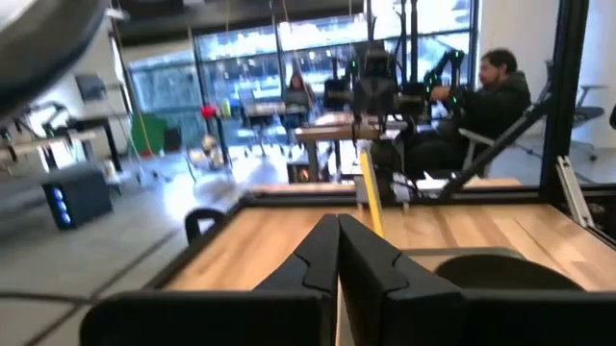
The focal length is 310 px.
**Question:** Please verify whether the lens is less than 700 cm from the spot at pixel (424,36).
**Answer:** Yes.

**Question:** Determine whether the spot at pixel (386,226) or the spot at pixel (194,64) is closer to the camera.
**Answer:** The spot at pixel (386,226).

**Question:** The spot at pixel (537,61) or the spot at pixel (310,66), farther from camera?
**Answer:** The spot at pixel (310,66).

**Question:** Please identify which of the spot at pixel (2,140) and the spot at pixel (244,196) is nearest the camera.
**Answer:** The spot at pixel (244,196).

